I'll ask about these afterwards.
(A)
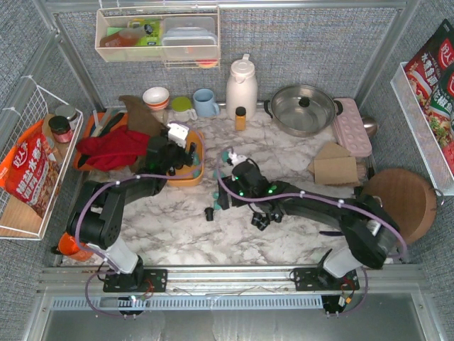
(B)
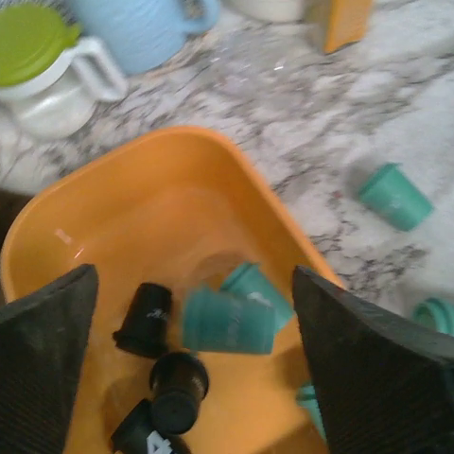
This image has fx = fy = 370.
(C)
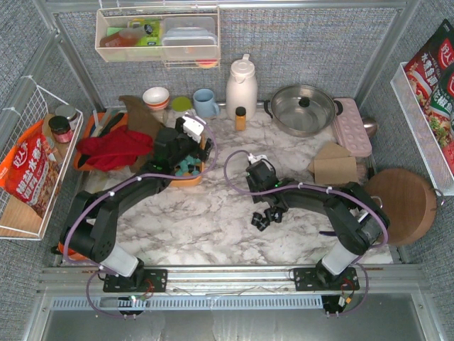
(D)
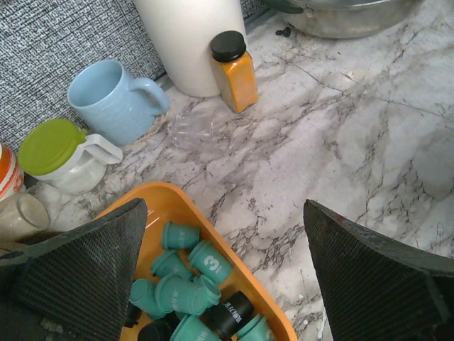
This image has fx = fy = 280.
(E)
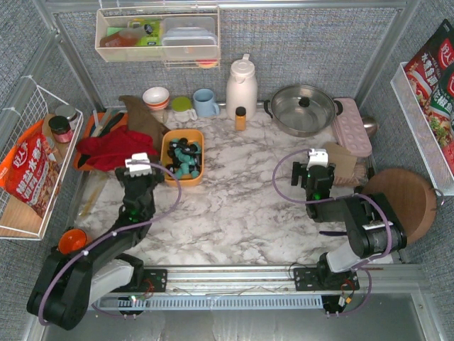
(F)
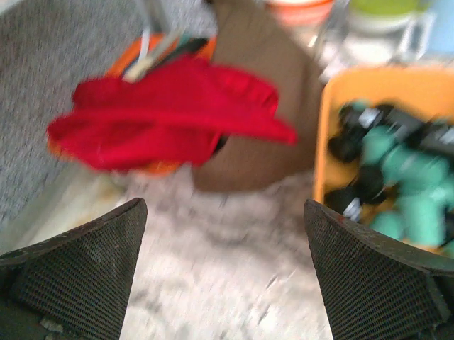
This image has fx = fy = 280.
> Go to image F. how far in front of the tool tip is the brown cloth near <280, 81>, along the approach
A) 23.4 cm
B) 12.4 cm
A)
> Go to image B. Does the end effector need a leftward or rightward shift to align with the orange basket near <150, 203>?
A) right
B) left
B)
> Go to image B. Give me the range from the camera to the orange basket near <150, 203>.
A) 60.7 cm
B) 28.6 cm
B)
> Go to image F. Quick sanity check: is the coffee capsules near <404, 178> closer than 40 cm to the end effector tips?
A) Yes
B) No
A)
